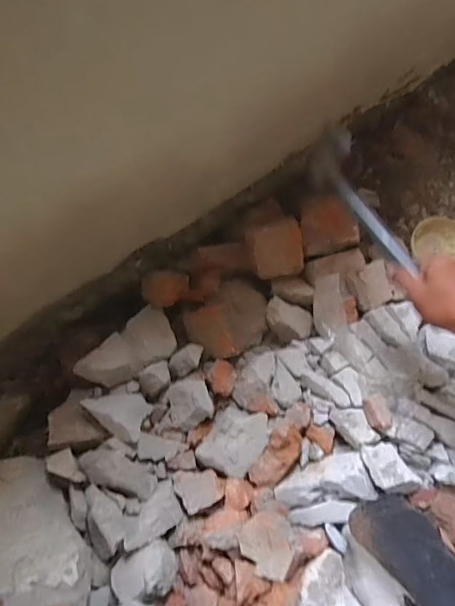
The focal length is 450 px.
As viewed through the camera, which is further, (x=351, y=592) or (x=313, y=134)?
(x=313, y=134)

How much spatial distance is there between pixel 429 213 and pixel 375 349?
286 millimetres

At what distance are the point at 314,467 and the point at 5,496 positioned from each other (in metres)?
0.418

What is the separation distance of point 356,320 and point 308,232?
16.5 cm

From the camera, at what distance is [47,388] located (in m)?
0.701

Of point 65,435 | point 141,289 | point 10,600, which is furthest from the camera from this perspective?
point 141,289

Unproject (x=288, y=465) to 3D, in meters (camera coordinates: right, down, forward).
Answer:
(0.084, 0.225, 0.618)

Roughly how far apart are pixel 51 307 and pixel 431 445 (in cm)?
59.6

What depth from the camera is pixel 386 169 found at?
0.793m

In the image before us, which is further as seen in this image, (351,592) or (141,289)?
(141,289)

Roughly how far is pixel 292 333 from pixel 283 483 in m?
0.225

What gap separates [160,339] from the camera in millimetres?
704

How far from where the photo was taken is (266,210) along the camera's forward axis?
732 millimetres

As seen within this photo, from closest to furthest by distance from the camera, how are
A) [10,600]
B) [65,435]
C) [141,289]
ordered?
[10,600] → [65,435] → [141,289]

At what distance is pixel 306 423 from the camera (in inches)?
25.34

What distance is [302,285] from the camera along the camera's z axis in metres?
0.740

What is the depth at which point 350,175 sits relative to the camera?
82.3 cm

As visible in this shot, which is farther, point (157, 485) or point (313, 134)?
point (313, 134)

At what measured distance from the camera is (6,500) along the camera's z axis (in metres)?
0.582

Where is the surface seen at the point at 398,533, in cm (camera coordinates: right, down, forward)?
(20.8, 28.1, 54.3)

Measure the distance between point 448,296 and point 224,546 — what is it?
42.0 centimetres

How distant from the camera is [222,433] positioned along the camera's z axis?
0.638m

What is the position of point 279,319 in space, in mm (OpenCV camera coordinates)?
(82, 26, 703)
